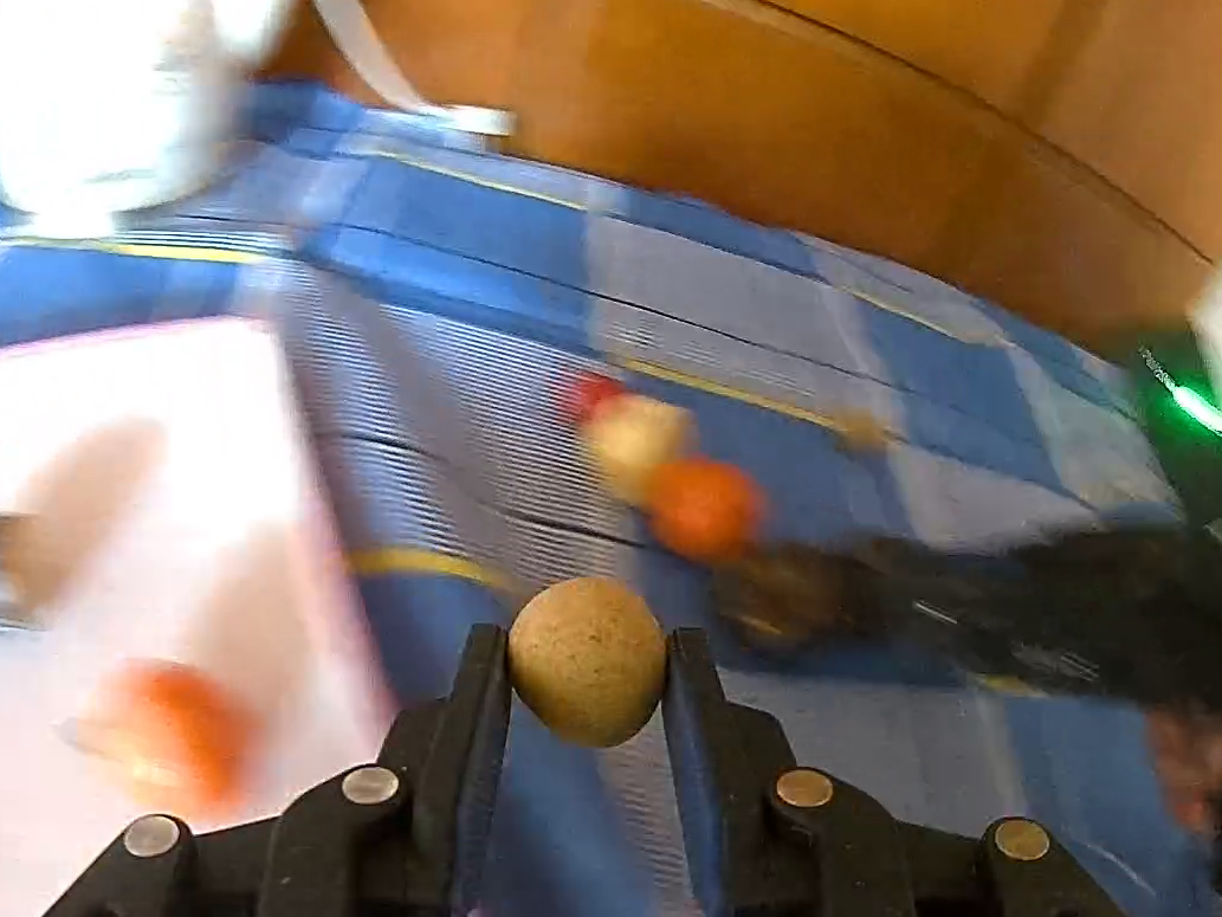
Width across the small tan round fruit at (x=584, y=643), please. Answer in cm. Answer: 2.6 cm.
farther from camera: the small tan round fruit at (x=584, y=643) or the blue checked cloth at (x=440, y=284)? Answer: The blue checked cloth.
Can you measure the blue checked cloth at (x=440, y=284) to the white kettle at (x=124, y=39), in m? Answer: 0.210 m.
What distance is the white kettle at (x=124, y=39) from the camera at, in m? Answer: 0.254 m.
